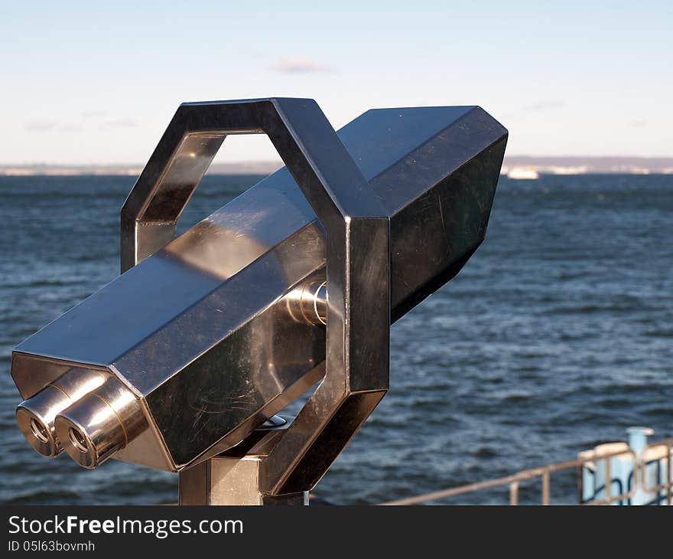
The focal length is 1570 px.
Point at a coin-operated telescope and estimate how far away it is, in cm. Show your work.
Position in the image: (260, 298)
Endpoints: (46, 455), (482, 110)
Span in the image = √((482 - 46)² + (455 - 110)²) = 556 px
Real span ≈ 57.7 cm
Distance = focal length · real span / span in the image = 1570 · 57.7 / 556 = 162.9 cm
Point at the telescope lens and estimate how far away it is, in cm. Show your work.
Position in the image: (99, 423)
Endpoints: (67, 452), (132, 393)
Span in the image = √((132 - 67)² + (452 - 393)²) = 88 px
Real span ≈ 8.7 cm
Distance = focal length · real span / span in the image = 1570 · 8.7 / 88 = 155.2 cm
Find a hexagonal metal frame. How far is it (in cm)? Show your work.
Position in the image: (344, 260)
Endpoints: (225, 101), (359, 426)
Span in the image = √((359 - 225)² + (426 - 101)²) = 352 px
Real span ≈ 35.2 cm
Distance = focal length · real span / span in the image = 1570 · 35.2 / 352 = 157.0 cm
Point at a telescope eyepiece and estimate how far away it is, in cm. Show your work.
Position in the image: (52, 406)
Endpoints: (27, 442), (86, 369)
Span in the image = √((86 - 27)² + (442 - 369)²) = 94 px
Real span ≈ 9.4 cm
Distance = focal length · real span / span in the image = 1570 · 9.4 / 94 = 157.0 cm
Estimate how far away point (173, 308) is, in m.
1.595
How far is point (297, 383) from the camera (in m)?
1.654
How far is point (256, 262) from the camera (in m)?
1.658
